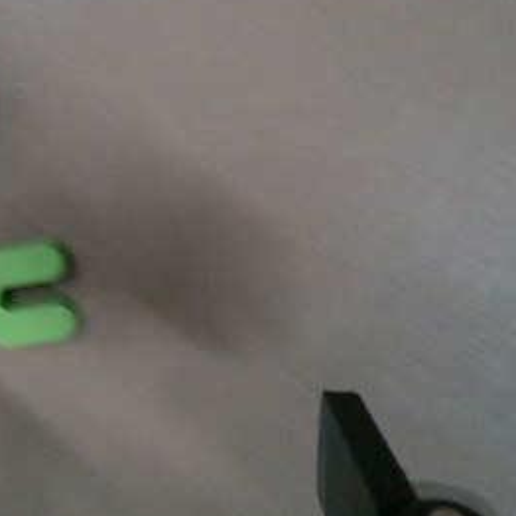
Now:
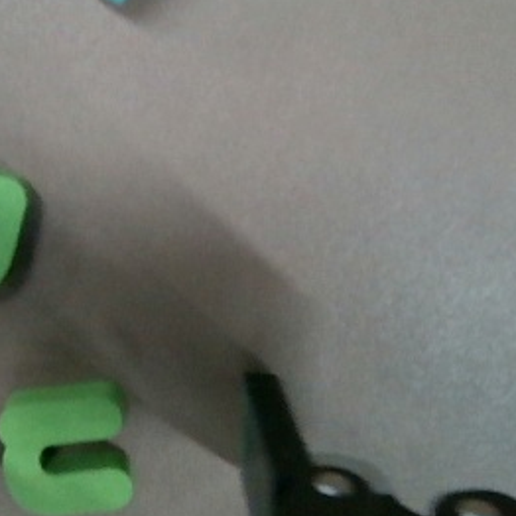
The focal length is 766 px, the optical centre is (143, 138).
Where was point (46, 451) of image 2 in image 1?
[2, 293]
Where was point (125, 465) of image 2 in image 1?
[70, 307]
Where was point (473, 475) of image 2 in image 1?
[364, 306]
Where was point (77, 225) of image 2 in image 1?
[22, 111]
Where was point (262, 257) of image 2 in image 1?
[173, 128]
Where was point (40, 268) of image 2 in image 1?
out of view
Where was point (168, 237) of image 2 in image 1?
[95, 116]
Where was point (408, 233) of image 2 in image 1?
[292, 102]
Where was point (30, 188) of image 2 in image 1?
out of view
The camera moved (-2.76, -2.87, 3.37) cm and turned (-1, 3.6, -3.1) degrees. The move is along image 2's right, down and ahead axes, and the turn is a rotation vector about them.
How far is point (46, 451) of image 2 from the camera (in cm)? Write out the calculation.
In image 1: (2, 293)
Lens distortion: small
With the camera's turn undone = (2, 293) rotated by (1, -3.6, 3.1) degrees = (-56, 272)
Parallax in y = 272 − 451 = -179 px
Pixels from centre = 272 − 138 = 134 px
Depth = (focal length × move down − pixels from centre × move ahead) ÷ parallax = (766 × (-2.87) − 134 × 3.37) ÷ (-179) = (-2198.42 − 451.58) ÷ (-179) = -2650 ÷ (-179) = 14.8 cm
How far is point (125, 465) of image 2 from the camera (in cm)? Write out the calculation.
In image 1: (70, 307)
Lens distortion: small
With the camera's turn undone = (70, 307) rotated by (1, -3.6, 3.1) degrees = (13, 289)
Parallax in y = 289 − 465 = -176 px
Pixels from centre = 289 − 138 = 151 px
Depth = (focal length × move down − pixels from centre × move ahead) ÷ parallax = (766 × (-2.87) − 151 × 3.37) ÷ (-176) = (-2198.42 − 508.87) ÷ (-176) = -2707.29 ÷ (-176) = 15.4 cm
